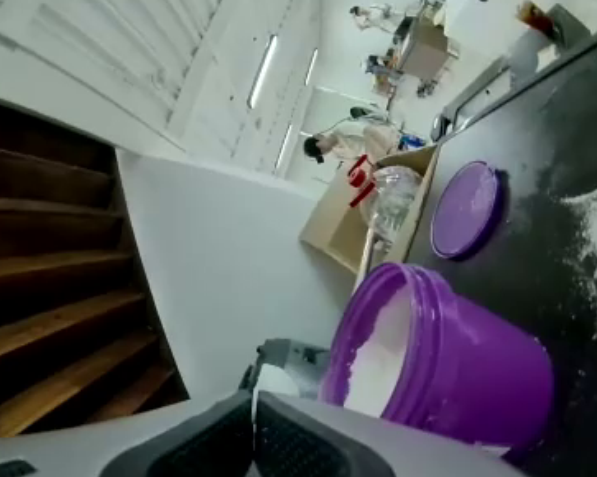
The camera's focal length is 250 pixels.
Query: depth of the point at (291, 216)
Use a full sentence.
Result: The image puts the point at (291, 216) at a depth of 150 centimetres.
Query: The point at (193, 185) is how far from the point at (145, 262)? Use a full sentence.
Result: The actual distance between the point at (145, 262) and the point at (193, 185) is close to 60 centimetres.
Query: How far from the camera would you say the point at (193, 185) is? Use a full sentence.
Result: The range from the camera to the point at (193, 185) is 149 centimetres.
Query: What is the Euclidean distance between the point at (91, 102) and the point at (300, 216)? Use a full sentence.
Result: The actual distance between the point at (91, 102) and the point at (300, 216) is close to 135 centimetres.
Query: Report the depth value at the point at (91, 102). Use a full sentence.
Result: The camera is separated from the point at (91, 102) by 99 centimetres.
Query: What's the spatial distance between the point at (300, 213) and the point at (392, 287)? Use a full sentence.
Result: The estimated distance from the point at (392, 287) to the point at (300, 213) is 129 centimetres.
Query: How do the point at (300, 216) and the point at (392, 287) compare, which is closer to the camera? Use a full sentence.
Result: Comparing the point at (300, 216) and the point at (392, 287), the smaller distance from the camera belongs to the point at (392, 287).
Query: What depth does the camera see the point at (300, 213) at? Use a full sentence.
Result: The distance between the lens and the point at (300, 213) is 151 centimetres.
